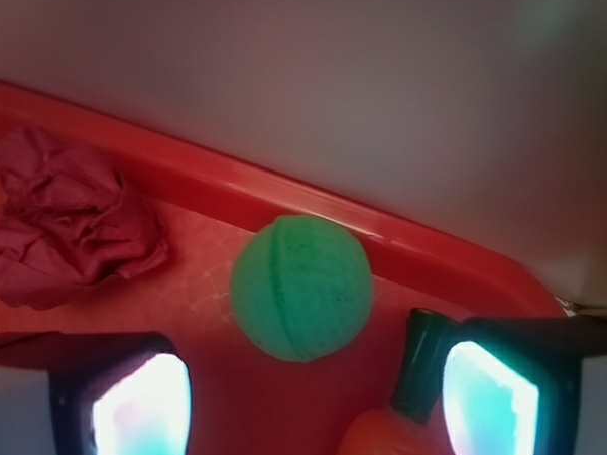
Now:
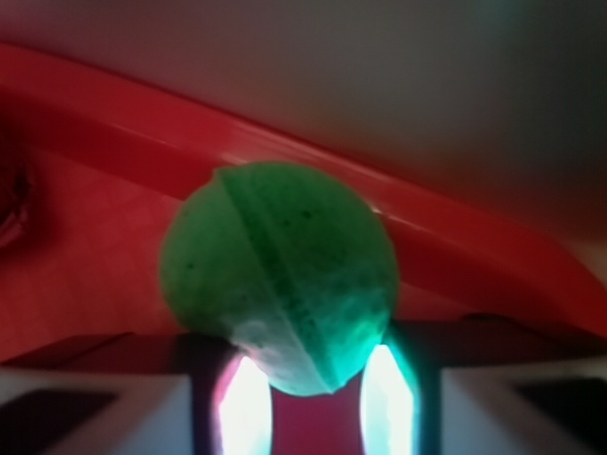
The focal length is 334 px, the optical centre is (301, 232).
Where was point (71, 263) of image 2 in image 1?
[188, 278]
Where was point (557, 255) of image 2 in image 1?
[511, 265]
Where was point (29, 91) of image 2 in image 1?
[165, 166]
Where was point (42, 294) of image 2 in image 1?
[168, 300]
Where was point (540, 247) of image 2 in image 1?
[500, 260]
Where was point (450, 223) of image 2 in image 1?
[438, 246]
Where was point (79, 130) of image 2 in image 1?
[198, 191]
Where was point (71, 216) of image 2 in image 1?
[187, 247]
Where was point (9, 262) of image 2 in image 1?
[142, 279]
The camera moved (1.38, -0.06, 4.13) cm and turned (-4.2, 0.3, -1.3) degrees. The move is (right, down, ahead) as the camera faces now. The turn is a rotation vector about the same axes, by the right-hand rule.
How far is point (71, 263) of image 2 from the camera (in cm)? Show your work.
Match in image 1: (188, 278)
Lens distortion: too large to triangulate
Estimated depth ≈ 7.5 cm
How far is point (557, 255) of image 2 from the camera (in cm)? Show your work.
Match in image 1: (511, 265)
Lens distortion: too large to triangulate
Estimated depth ≈ 7.5 cm
